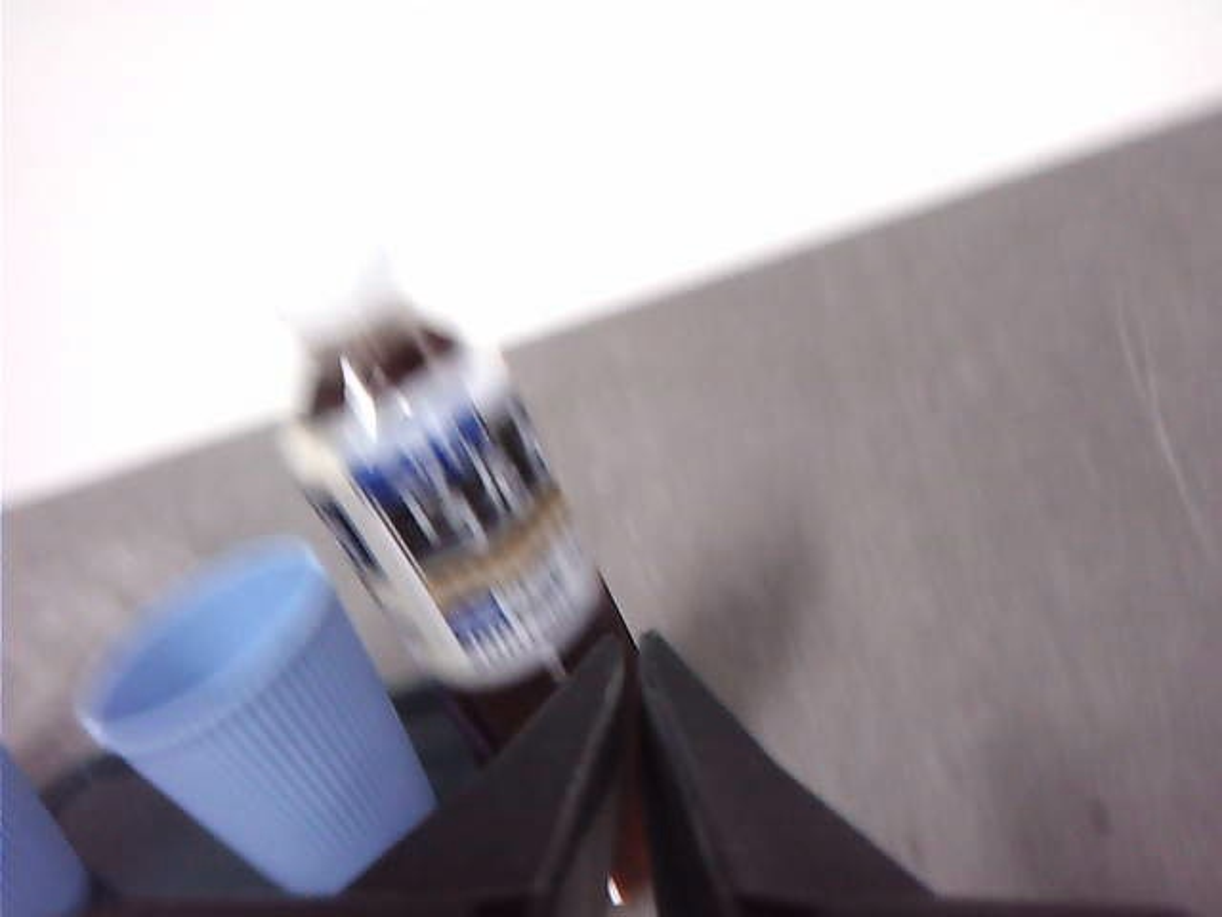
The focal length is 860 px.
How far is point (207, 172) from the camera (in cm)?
69.2
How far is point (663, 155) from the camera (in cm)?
67.1
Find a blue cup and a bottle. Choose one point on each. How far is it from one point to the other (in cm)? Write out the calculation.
Blue cup: pixel (243, 698), depth ≈ 25.2 cm
Bottle: pixel (413, 453), depth ≈ 20.2 cm
Gap in the image plane ≈ 9.4 cm
Depth gap = 25.2 − 20.2 = 5.0 cm
Distance = √(gap in the image plane² + depth gap²) = √(9.4² + 5.0²) = 10.6 cm
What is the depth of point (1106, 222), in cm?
55.5
